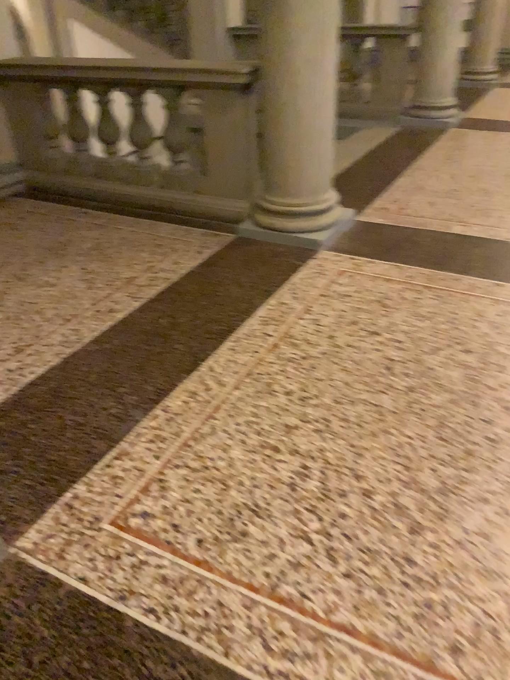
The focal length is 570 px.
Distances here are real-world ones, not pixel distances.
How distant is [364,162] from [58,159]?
2.39 metres

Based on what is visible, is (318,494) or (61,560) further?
(318,494)

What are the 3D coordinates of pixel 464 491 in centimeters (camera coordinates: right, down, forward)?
(60, 45, 161)

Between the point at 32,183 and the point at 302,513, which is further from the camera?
the point at 32,183

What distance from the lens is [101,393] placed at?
6.80 ft

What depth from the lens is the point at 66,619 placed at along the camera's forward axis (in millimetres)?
1324

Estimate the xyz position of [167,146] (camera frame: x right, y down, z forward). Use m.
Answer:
(-0.55, -1.18, 3.57)

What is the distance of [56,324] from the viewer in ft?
8.28

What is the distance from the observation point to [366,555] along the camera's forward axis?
4.72 feet

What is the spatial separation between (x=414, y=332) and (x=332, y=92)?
132cm

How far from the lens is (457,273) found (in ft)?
9.27

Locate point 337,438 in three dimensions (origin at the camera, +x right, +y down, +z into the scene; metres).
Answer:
(0.27, 0.34, 1.83)

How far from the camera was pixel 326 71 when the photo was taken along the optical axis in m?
2.77

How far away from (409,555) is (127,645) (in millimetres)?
710

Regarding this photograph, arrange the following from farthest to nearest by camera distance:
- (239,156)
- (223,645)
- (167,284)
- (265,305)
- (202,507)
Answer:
(239,156) → (167,284) → (265,305) → (202,507) → (223,645)

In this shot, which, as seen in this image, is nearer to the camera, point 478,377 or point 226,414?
point 226,414

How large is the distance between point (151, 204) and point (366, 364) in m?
2.18

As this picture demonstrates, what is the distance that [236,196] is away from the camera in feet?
11.2

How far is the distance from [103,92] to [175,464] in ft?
9.35

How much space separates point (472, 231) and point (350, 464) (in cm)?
211

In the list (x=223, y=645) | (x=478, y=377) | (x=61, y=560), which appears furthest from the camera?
(x=478, y=377)

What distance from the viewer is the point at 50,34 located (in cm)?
387

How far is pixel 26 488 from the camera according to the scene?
1.67 m
